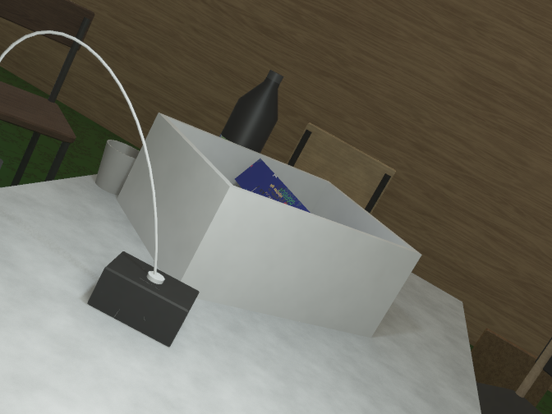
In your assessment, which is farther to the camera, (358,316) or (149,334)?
(358,316)

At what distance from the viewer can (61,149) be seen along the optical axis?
2.333m

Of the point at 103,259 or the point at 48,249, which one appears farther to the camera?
the point at 103,259

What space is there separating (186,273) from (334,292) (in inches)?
10.52

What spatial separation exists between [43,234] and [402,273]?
0.574 meters

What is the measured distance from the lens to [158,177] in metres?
1.042

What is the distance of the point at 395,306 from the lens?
1.406 meters

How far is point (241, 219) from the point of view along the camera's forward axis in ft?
2.980

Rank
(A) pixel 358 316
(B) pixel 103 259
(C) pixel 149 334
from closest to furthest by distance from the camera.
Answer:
(C) pixel 149 334, (B) pixel 103 259, (A) pixel 358 316

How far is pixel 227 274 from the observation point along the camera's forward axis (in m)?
0.940

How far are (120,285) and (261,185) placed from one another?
43.5cm

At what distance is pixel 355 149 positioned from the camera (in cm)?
278.8

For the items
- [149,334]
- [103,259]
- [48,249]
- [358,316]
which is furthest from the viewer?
[358,316]

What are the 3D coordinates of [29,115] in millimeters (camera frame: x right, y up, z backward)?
(-861, 319, -2298)

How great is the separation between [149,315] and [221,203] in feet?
0.630

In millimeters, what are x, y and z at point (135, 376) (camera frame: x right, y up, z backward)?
(-145, -174, -679)

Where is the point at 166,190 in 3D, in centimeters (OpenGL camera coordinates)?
(-16.8, 2.6, -101.2)

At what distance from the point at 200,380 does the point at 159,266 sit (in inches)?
10.42

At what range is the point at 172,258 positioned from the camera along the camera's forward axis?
0.942 metres

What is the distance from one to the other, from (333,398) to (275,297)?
19.5 cm

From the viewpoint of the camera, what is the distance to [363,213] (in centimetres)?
122.8

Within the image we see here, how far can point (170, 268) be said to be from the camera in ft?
3.079
